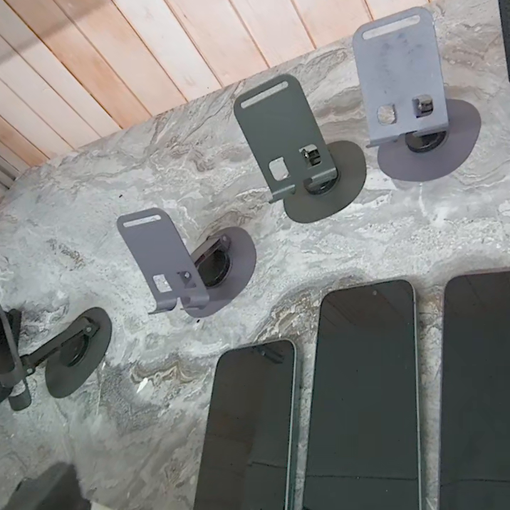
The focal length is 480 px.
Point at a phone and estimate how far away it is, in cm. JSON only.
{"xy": [361, 492], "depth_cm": 27.1}
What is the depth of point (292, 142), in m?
0.377
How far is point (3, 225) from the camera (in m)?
0.752
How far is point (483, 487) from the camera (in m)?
0.242
